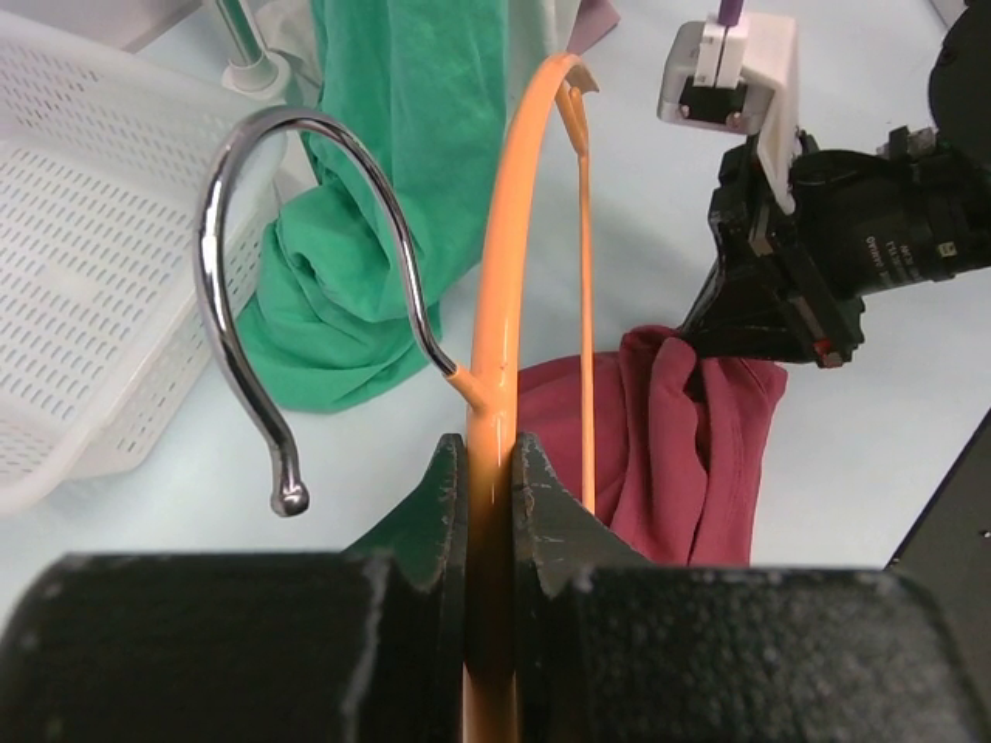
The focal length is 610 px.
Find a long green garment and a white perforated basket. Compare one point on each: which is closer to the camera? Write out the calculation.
Long green garment: at (414, 68), depth ~ 25.7 cm
White perforated basket: at (112, 138), depth ~ 45.4 cm
Compare the depths: 25.7 < 45.4
Answer: long green garment
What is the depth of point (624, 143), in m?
0.472
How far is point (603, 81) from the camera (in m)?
0.496
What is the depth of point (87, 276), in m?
0.447
